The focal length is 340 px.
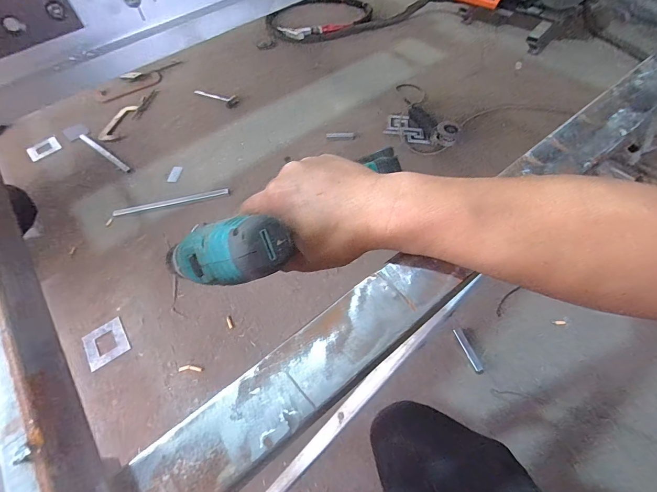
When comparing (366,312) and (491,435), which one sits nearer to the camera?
(366,312)

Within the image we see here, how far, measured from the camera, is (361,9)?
1981mm

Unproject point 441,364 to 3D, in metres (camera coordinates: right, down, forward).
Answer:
(0.306, 0.322, 0.931)

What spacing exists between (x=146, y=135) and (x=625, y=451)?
1.940 metres

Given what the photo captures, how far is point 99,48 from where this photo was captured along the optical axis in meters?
0.288

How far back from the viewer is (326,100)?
1.710 m

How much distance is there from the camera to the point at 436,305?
247 millimetres

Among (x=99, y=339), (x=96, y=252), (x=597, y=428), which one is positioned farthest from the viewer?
(x=96, y=252)

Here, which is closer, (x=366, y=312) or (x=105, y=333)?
(x=366, y=312)

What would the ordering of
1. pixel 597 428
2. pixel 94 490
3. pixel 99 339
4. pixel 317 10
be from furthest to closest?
1. pixel 317 10
2. pixel 99 339
3. pixel 597 428
4. pixel 94 490

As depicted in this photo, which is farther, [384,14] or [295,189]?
[384,14]

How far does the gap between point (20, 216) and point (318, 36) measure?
1.708 meters

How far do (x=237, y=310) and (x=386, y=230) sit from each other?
873mm

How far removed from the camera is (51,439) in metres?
0.151

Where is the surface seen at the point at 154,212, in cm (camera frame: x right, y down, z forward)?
(-63.7, -12.4, 125.6)

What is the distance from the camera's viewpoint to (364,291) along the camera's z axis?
247 mm

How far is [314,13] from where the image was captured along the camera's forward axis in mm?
1927

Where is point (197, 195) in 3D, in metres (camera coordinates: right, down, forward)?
(-0.491, -0.190, 1.291)

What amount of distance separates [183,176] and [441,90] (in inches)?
54.83

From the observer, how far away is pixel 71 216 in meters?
1.300

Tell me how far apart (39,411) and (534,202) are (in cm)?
29.0

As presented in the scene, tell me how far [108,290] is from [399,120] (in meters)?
1.255

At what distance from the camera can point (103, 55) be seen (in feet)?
0.965
